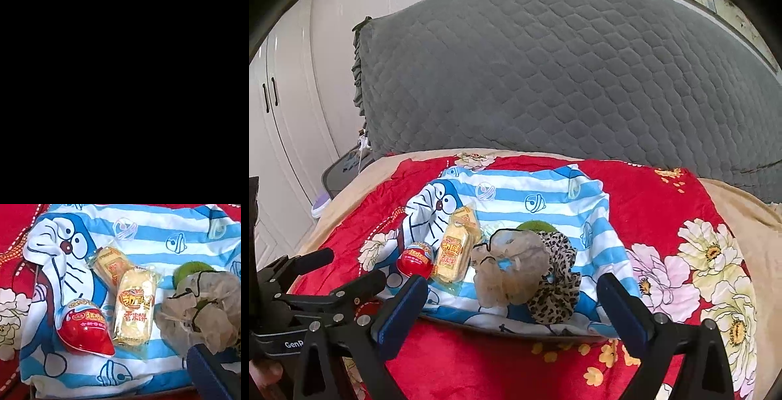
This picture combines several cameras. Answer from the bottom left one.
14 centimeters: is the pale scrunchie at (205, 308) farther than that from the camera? Yep.
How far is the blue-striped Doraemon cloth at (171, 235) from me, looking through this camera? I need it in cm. 33.9 centimeters.
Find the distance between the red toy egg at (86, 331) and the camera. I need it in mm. 204 millimeters.
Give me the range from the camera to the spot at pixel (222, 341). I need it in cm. 21.2 centimeters.
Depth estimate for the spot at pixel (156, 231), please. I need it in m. 0.330 meters.
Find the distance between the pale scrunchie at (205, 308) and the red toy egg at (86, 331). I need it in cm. 11.4 centimeters.
